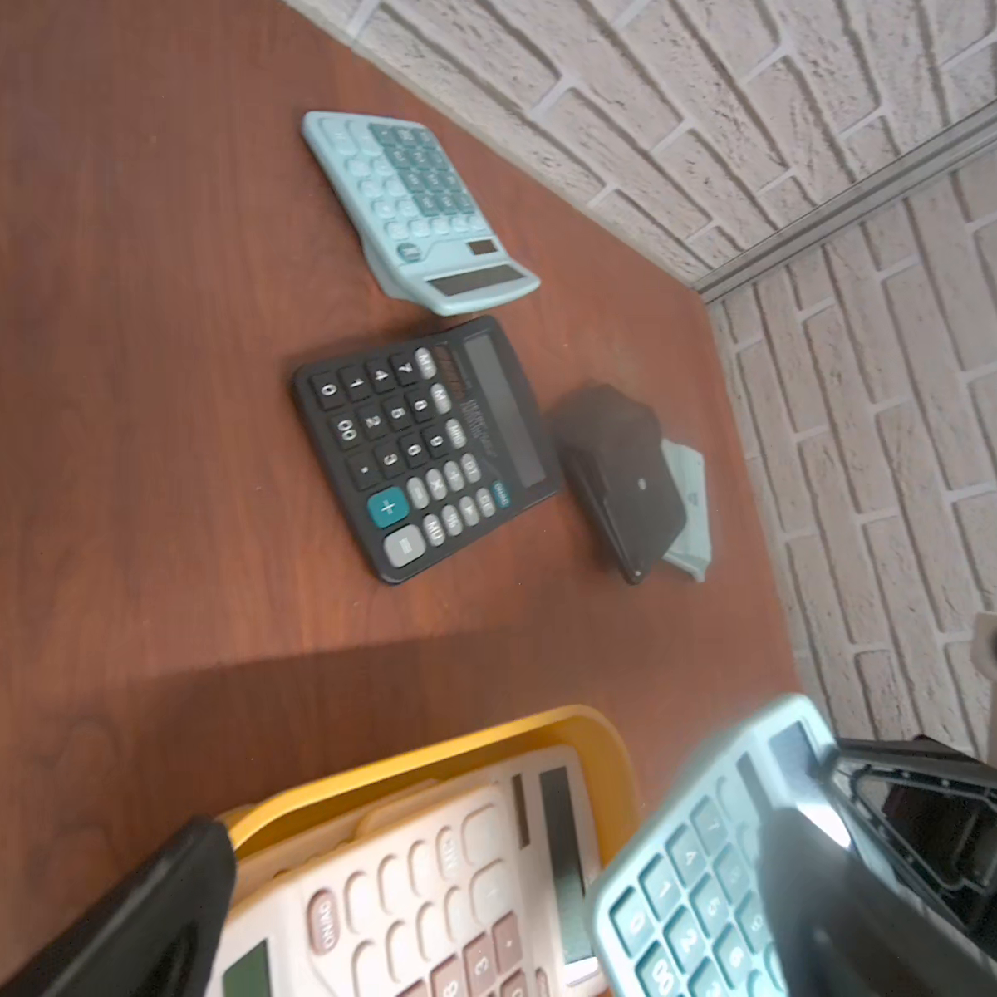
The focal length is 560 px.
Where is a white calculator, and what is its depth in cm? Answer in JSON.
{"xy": [442, 905], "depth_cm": 21.0}
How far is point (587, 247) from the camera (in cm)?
58.3
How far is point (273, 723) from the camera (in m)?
0.248
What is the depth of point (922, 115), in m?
0.608
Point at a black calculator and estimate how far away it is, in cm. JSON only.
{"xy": [437, 454], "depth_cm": 32.6}
